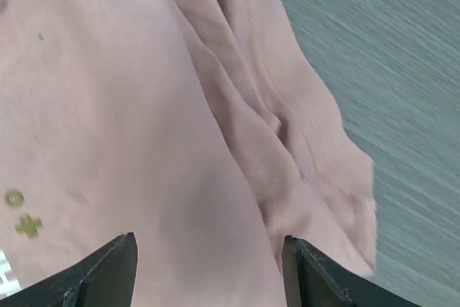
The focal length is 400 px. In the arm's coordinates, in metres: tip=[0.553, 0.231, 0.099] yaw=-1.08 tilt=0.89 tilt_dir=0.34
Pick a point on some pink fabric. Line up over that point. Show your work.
Pink fabric: at (100, 98)
Going straight down, the gripper lands at: (197, 238)
Error right in the picture ≈ -0.044 m
Error up in the picture ≈ 0.062 m
Picture right, in the arm's axes = (cos(yaw), sin(yaw)) = (cos(-1.08), sin(-1.08)) = (0.471, -0.882)
Picture up, in the arm's axes = (-sin(yaw), cos(yaw)) = (0.882, 0.471)
Move = error right × picture right + error up × picture up = -0.044 × (0.471, -0.882) + 0.062 × (0.882, 0.471) = (0.034, 0.068) m
Goal = tip + move = (0.553, 0.231) + (0.034, 0.068) = (0.587, 0.299) m
Length of the move = √(0.034² + 0.068²) = 0.076 m
Already lined up (within 0.02 m)? 0.076 ≥ 0.02, so no
